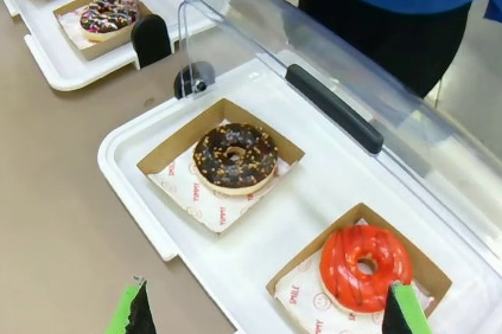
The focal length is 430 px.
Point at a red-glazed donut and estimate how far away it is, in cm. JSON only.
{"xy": [357, 290], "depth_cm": 38.6}
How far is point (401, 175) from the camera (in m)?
0.277
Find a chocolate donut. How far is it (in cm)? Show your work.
Pixel: (236, 155)
Endpoints: (194, 159), (277, 159)
Span in pixels = 277 − 194 = 83 px
Real span ≈ 9.3 cm
Distance from the camera = focal length × real span / span in pixels = 430 × 9.3 / 83 = 48.2 cm
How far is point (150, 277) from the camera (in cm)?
42.5
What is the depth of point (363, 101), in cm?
31.3
